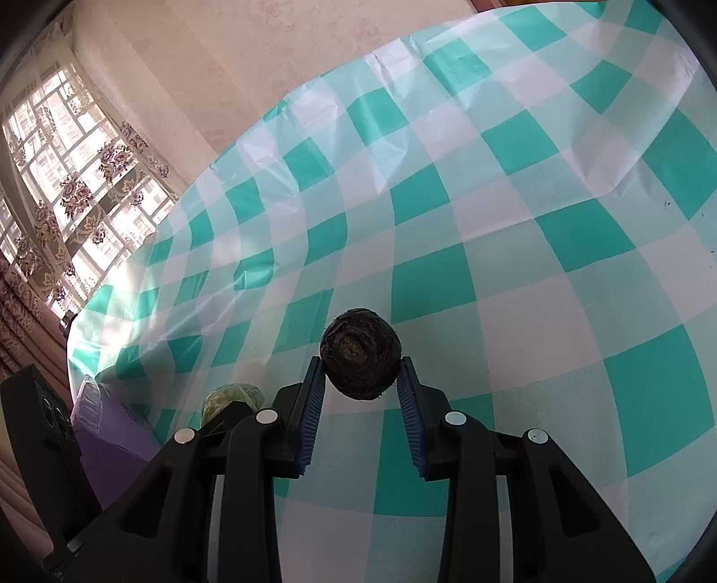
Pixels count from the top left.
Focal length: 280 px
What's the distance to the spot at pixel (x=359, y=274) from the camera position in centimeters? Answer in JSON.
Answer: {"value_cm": 23.2}
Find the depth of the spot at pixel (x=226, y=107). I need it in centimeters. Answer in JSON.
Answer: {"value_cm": 68.5}
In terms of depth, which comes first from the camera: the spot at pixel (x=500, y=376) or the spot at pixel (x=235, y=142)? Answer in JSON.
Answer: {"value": "spot at pixel (x=500, y=376)"}
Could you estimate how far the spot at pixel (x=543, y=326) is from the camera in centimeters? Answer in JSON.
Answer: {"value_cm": 11.6}
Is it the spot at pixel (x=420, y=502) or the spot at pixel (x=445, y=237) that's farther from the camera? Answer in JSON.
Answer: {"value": "spot at pixel (x=445, y=237)"}
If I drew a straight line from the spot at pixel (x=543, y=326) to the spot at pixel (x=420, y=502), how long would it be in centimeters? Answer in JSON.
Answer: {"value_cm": 10.2}
